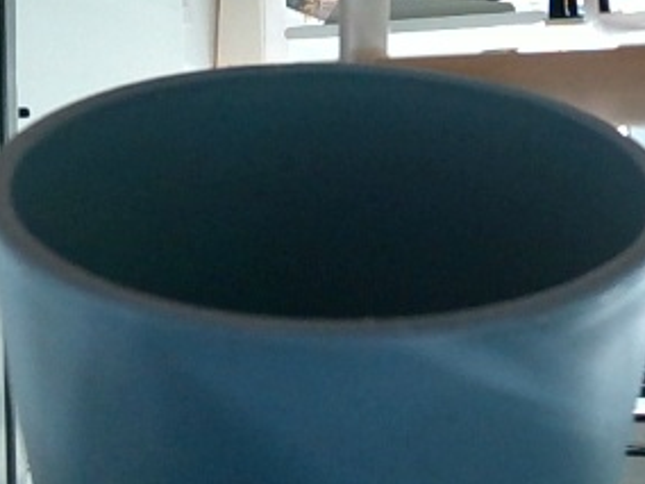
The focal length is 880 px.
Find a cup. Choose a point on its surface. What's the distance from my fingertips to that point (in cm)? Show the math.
Where the fingertips would meet: at (347, 463), depth ≈ 16.4 cm
Cup: at (271, 326), depth ≈ 7.3 cm
Forward = object depth - fingertip depth = 7.3 - 16.4 = -9.1 cm
Right of the fingertips ≈ 0.0 cm
Down from the fingertips ≈ -4.6 cm
Straight-line distance = √(forward² + right² + down²) = √((-9.1)² + 0.0² + (-4.6)²) = 10.2 cm
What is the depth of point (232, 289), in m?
0.136
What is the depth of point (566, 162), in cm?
11.8
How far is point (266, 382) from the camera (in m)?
0.073
